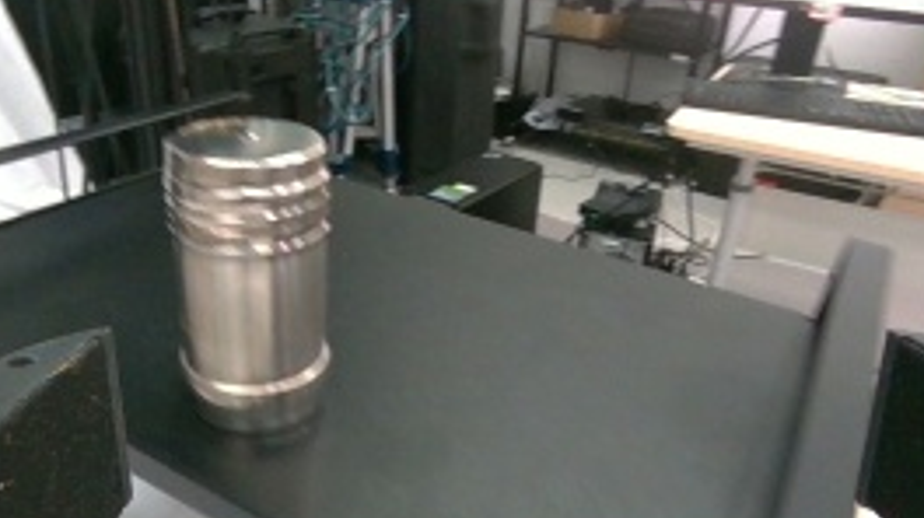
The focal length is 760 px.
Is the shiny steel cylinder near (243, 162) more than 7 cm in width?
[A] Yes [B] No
B
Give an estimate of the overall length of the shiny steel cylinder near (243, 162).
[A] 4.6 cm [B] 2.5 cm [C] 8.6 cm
C
